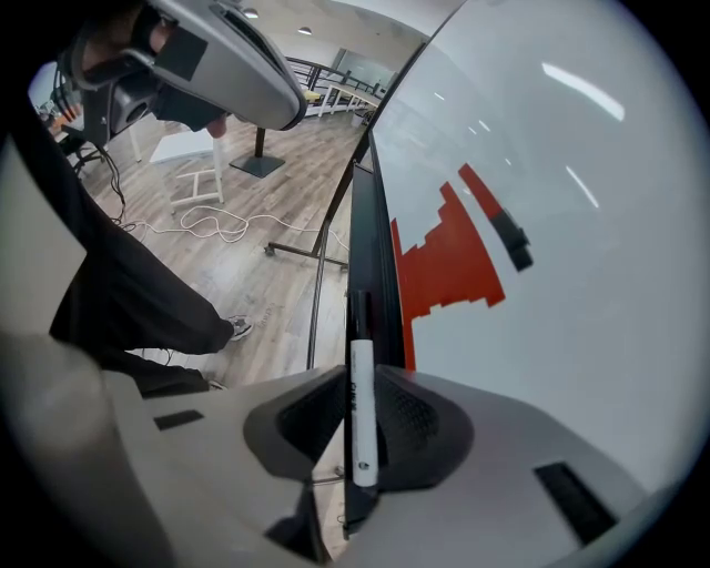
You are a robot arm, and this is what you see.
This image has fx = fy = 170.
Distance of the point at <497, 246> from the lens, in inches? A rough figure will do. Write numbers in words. Three inches.
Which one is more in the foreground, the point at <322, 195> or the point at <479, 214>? The point at <479, 214>.
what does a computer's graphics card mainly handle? rendering images and video
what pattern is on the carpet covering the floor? no carpet, it's wood-look flooring
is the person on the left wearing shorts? no, they're wearing long dark trousers.
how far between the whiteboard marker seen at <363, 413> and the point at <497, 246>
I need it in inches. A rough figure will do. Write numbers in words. Five inches.
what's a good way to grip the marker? hold it gently around the middle of the barrel and leave the cap on so it doesn't leave stray marks.
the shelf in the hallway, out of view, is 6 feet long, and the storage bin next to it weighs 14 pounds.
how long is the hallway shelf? the hallway shelf is 6 feet long.
